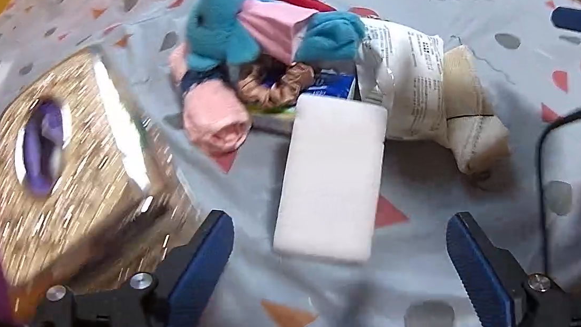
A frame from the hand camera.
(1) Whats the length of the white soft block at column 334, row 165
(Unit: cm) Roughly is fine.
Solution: 10 centimeters
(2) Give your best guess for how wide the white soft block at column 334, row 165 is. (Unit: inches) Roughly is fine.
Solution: 2 inches
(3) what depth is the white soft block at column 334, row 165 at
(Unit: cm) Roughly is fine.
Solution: 20 centimeters
